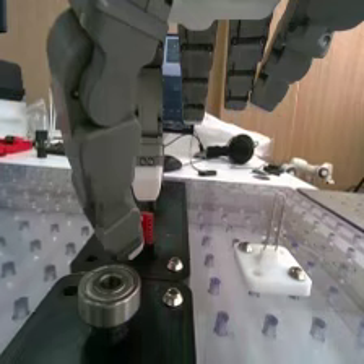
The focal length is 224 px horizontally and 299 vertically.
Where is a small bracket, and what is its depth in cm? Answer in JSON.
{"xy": [273, 273], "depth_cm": 13.3}
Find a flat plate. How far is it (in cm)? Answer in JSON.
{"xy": [155, 334], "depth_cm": 8.9}
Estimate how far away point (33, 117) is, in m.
1.019
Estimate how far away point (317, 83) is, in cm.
258.3
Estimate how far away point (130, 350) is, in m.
0.082
